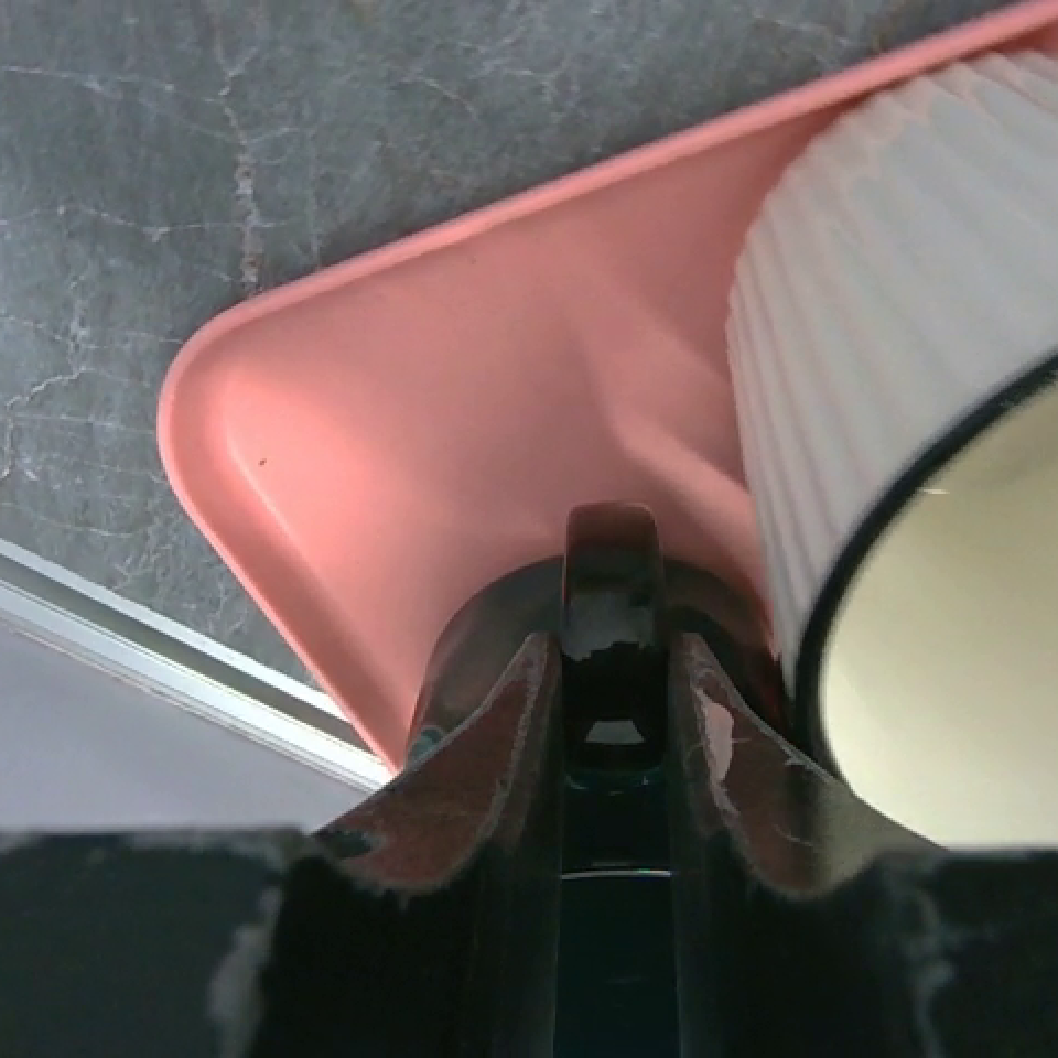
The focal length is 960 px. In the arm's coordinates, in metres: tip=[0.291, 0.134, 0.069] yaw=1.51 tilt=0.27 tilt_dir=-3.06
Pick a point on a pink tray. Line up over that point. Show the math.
Pink tray: at (474, 384)
Where the gripper would land: (617, 650)
Offset right in the picture ≈ -0.029 m
Offset up in the picture ≈ 0.019 m
Picture right, in the arm's axes = (cos(yaw), sin(yaw)) = (cos(1.51), sin(1.51)) = (0.061, 0.998)
Picture up, in the arm's axes = (-sin(yaw), cos(yaw)) = (-0.998, 0.061)
Move = offset right × picture right + offset up × picture up = -0.029 × (0.061, 0.998) + 0.019 × (-0.998, 0.061) = (-0.021, -0.028) m
New position = tip + move = (0.291, 0.134) + (-0.021, -0.028) = (0.270, 0.106) m
Length of the move = √((-0.021)² + (-0.028)²) = 0.035 m
Lined up before moving (within 0.02 m)? 0.035 ≥ 0.02, so no
